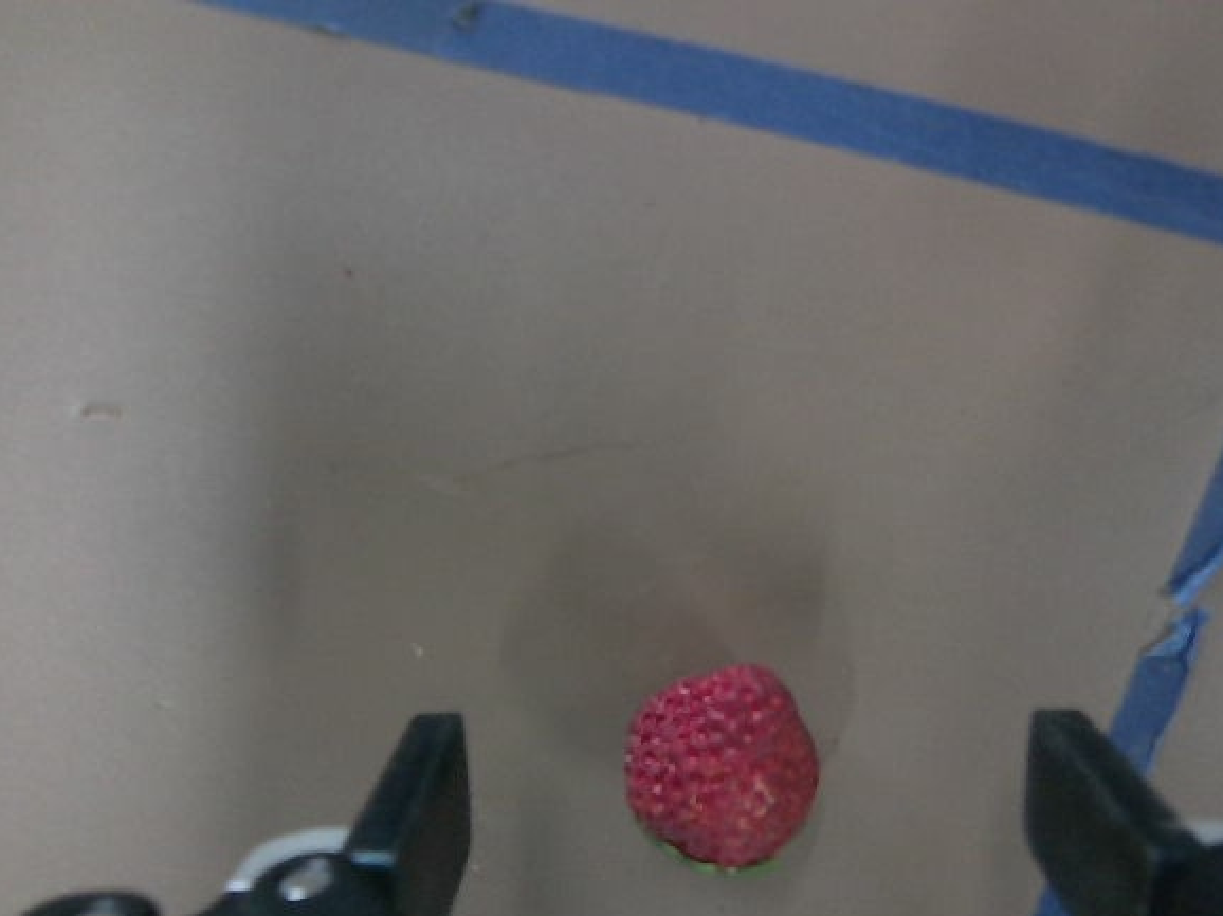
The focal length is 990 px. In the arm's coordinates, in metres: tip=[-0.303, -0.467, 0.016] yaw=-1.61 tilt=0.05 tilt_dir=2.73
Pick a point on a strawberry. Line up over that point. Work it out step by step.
Strawberry: pixel (720, 762)
Where the gripper would land: (744, 744)
Offset right in the picture ~ -0.004 m
Offset up in the picture ~ 0.000 m
Picture right, in the arm's axes = (cos(yaw), sin(yaw)) = (cos(-1.61), sin(-1.61)) = (-0.039, -0.999)
Picture up, in the arm's axes = (-sin(yaw), cos(yaw)) = (0.999, -0.039)
Move = offset right * picture right + offset up * picture up = -0.004 * (-0.039, -0.999) + 0.000 * (0.999, -0.039) = (0.000, 0.004) m
New position = tip + move = (-0.303, -0.467) + (0.000, 0.004) = (-0.303, -0.463) m
Length of the move = sqrt(0.000**2 + 0.004**2) = 0.004 m
Lined up already (within 0.02 m)? 0.004 < 0.02, so yes
